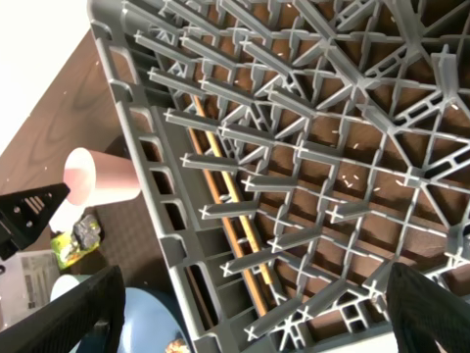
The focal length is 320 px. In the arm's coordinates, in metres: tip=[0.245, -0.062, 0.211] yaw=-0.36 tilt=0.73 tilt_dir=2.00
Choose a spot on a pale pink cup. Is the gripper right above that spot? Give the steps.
Pale pink cup: at (101, 180)
Spot straight below the gripper: (391, 228)
Offset right in the picture: about -0.326 m
Offset up in the picture: about 0.044 m
Picture right, in the arm's axes = (cos(yaw), sin(yaw)) = (cos(-0.36), sin(-0.36)) = (0.936, -0.352)
Picture up, in the arm's axes = (-sin(yaw), cos(yaw)) = (0.352, 0.936)
Move = offset right * picture right + offset up * picture up = -0.326 * (0.936, -0.352) + 0.044 * (0.352, 0.936) = (-0.290, 0.156) m
Target = tip + move = (0.245, -0.062) + (-0.290, 0.156) = (-0.045, 0.094) m
Length of the move = sqrt((-0.290)^2 + 0.156^2) = 0.329 m
Lined up (within 0.02 m)? 0.329 >= 0.02, so no
